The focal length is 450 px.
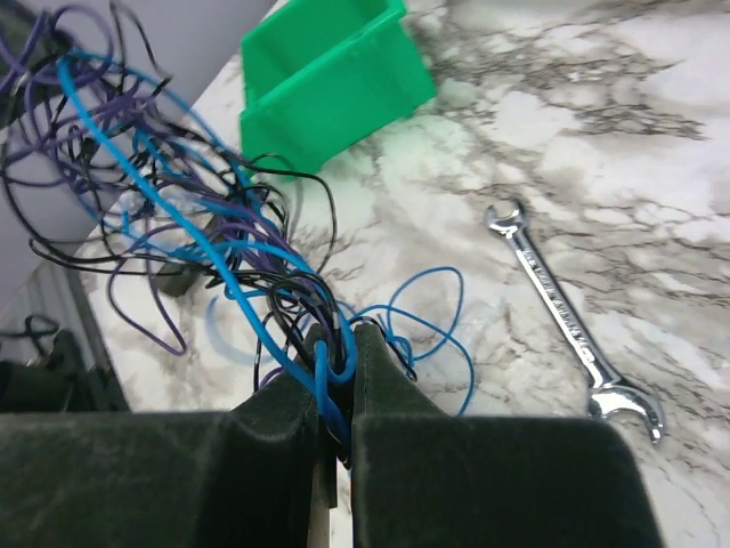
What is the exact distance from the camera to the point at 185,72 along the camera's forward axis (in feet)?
2.032

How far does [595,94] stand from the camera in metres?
0.273

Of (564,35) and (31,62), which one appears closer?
(31,62)

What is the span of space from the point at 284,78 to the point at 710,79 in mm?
329

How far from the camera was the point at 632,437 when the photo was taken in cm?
19.0

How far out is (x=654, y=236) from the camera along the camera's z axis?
22.1cm

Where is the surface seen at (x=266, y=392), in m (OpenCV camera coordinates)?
(-0.020, 0.023, 0.089)

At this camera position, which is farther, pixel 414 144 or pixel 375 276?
pixel 414 144

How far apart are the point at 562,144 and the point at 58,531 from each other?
295mm

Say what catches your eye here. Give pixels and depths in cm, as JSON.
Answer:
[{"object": "green plastic bin", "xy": [331, 91], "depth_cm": 32.4}, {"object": "silver open-ended wrench", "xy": [567, 329], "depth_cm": 22.0}]

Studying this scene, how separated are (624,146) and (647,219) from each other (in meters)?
0.050

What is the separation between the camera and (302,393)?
0.289 feet

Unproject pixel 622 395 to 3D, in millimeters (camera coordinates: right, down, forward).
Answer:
(112, 52, 195)

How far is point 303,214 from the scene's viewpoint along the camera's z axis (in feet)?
1.214

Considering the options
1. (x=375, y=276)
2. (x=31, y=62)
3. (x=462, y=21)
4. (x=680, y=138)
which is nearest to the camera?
(x=31, y=62)

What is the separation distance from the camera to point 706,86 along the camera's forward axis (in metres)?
0.240

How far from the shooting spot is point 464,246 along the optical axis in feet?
0.905

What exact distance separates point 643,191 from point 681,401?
10.8 cm
